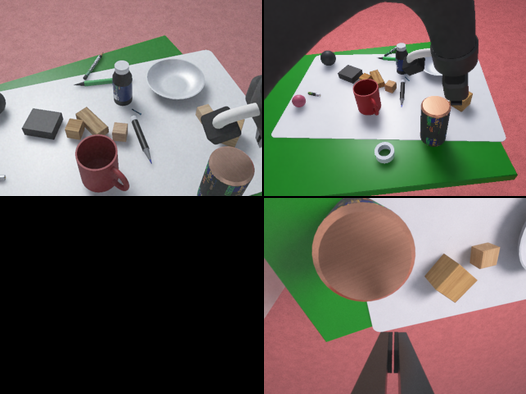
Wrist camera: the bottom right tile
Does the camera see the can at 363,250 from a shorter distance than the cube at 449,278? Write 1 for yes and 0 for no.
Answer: 1
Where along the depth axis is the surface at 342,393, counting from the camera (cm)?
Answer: Approx. 182.6 centimeters
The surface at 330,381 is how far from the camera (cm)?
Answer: Approx. 166.9 centimeters
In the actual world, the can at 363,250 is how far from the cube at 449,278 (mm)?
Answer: Approx. 153 millimeters
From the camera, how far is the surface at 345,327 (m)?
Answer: Approx. 0.289 meters
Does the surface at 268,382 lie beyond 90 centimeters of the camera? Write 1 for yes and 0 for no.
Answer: 1
